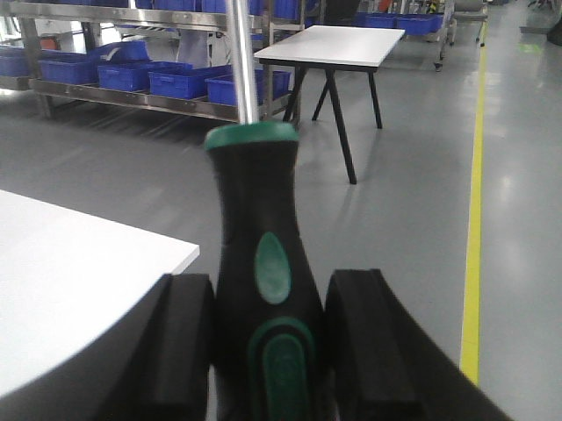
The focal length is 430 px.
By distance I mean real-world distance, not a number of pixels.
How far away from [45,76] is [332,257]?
2546mm

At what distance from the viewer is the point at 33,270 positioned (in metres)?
0.729

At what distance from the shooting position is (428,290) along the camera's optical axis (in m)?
1.728

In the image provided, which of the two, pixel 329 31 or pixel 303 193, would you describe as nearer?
pixel 303 193

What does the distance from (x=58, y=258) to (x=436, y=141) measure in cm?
282.0

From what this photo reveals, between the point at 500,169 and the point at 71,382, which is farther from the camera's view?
the point at 500,169

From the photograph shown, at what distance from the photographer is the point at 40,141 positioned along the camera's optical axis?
3085 millimetres

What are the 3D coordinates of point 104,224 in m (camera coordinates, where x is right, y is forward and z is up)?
(-0.327, 0.850, -0.064)

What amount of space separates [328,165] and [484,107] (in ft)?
6.139

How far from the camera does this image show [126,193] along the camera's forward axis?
2.420 metres

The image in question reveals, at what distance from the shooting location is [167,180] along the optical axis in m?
2.551

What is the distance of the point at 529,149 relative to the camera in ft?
9.694

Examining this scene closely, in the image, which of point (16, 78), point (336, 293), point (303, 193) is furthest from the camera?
point (16, 78)

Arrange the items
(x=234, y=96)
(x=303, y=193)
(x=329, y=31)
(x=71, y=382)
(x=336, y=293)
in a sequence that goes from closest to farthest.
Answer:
(x=71, y=382)
(x=336, y=293)
(x=303, y=193)
(x=234, y=96)
(x=329, y=31)

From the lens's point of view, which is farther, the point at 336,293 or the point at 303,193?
the point at 303,193

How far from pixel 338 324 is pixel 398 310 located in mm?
13

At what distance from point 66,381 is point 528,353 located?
1.729 m

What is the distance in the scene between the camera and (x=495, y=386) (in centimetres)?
135.3

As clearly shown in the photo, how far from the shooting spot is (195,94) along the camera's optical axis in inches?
113.09

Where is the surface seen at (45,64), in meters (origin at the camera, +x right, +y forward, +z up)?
(-1.616, 3.121, 0.909)

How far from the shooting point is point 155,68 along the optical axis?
3214 mm

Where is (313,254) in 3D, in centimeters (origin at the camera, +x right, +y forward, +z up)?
(18.3, 191.8, -28.0)

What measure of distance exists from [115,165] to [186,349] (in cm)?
283.4
